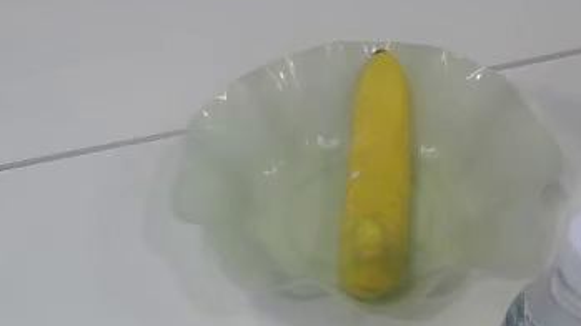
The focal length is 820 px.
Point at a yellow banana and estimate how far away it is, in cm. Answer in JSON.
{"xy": [373, 233], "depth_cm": 38.9}
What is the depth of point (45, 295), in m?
0.518
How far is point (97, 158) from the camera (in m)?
0.595
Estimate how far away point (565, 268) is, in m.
0.265
